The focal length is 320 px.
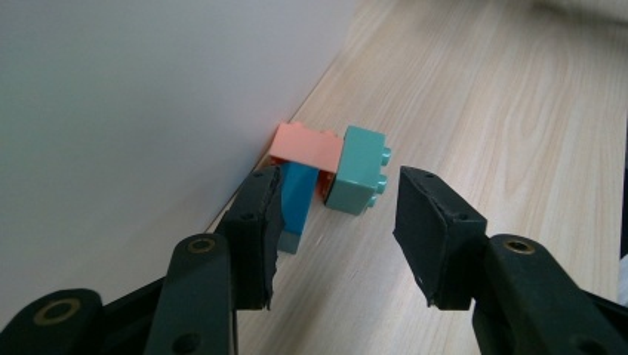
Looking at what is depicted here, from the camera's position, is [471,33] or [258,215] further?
[471,33]

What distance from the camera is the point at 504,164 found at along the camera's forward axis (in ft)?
0.65

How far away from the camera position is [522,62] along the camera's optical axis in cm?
24.7

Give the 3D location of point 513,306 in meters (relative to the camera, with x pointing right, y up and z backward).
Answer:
(0.035, -0.023, -0.056)

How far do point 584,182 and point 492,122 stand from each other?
6.5cm

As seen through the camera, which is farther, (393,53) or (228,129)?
(393,53)

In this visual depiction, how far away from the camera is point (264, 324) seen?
14.1 cm

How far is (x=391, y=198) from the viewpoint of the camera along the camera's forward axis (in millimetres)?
178

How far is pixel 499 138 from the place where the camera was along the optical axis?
20.7 cm

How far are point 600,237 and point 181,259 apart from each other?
0.728ft

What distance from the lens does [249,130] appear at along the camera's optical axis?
0.15 meters

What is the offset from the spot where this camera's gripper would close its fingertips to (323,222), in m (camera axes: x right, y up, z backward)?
(-0.004, -0.016, -0.053)

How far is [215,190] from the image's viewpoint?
132 millimetres

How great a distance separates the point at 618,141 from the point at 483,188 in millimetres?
116

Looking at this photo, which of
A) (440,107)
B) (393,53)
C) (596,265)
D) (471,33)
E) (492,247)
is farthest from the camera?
(471,33)

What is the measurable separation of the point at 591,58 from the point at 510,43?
0.07 metres

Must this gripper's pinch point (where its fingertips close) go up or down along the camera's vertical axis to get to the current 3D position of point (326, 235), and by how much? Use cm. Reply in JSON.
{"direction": "down", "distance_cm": 2.2}

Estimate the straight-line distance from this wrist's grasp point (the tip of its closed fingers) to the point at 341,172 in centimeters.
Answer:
3.3

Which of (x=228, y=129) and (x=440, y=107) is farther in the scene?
(x=440, y=107)

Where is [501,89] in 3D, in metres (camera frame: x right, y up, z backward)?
(0.135, 0.064, -0.230)

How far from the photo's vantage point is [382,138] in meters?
0.16

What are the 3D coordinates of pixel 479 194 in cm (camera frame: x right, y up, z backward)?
(9.6, -1.0, -18.5)

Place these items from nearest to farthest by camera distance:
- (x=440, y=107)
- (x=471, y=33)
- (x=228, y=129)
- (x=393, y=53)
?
(x=228, y=129), (x=440, y=107), (x=393, y=53), (x=471, y=33)

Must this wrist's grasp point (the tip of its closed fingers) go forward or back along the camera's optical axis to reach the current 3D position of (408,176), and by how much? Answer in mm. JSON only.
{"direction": "back", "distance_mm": 19}

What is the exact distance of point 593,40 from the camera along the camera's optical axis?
27.0 centimetres

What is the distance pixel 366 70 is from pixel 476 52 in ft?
0.31

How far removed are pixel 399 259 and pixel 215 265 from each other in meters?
0.12
